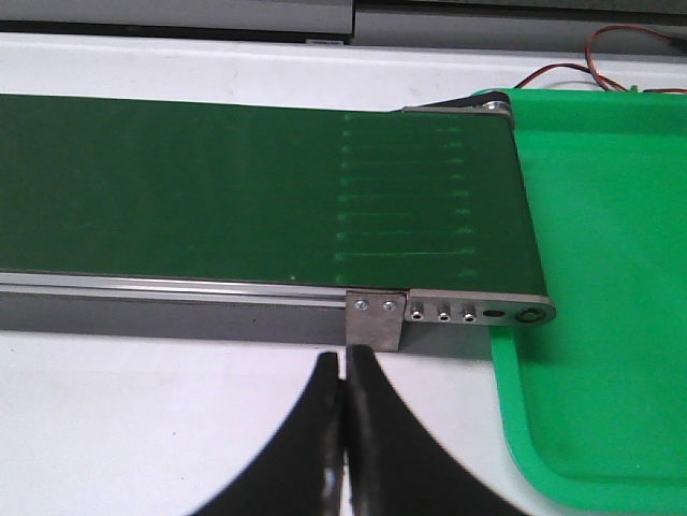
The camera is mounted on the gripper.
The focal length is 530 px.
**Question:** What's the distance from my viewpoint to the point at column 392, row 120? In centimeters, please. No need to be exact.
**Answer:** Around 37cm

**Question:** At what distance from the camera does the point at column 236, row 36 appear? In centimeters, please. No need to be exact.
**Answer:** Around 54cm

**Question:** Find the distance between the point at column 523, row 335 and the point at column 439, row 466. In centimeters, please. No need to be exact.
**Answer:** Around 30cm

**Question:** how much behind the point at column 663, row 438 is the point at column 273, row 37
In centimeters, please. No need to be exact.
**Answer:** Around 24cm

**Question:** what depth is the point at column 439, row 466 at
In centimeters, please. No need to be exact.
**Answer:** Around 7cm

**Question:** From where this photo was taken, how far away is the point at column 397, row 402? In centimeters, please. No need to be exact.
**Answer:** Around 9cm

